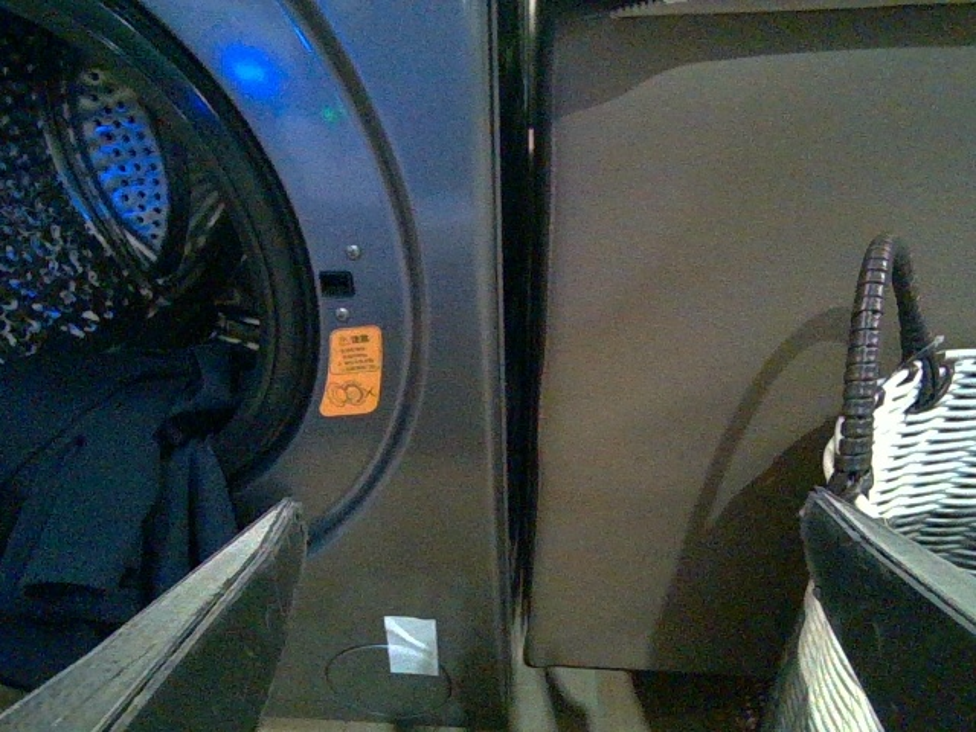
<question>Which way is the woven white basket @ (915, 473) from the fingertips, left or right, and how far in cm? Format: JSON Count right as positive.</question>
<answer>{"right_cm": 25.9}</answer>
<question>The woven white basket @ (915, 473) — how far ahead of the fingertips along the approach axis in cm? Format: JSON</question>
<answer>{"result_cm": 22.0}</answer>
